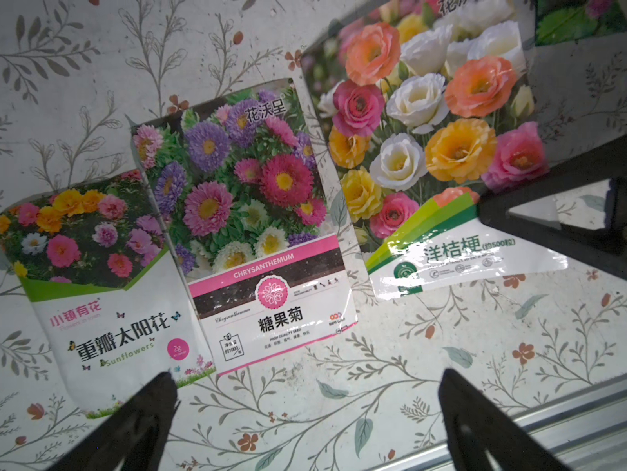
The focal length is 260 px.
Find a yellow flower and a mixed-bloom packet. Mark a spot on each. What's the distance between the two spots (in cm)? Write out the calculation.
Yellow flower: at (460, 149), depth ≈ 15.6 cm
Mixed-bloom packet: at (81, 239), depth ≈ 17.7 cm
Offset across the image ≈ 24.7 cm
Depth offset = 17.7 − 15.6 = 2.1 cm
Straight-line distance = √(offset across the image² + depth offset²) = √(24.7² + 2.1²) = 24.8 cm
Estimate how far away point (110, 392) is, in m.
0.194
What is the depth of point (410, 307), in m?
0.207
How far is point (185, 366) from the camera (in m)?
0.197
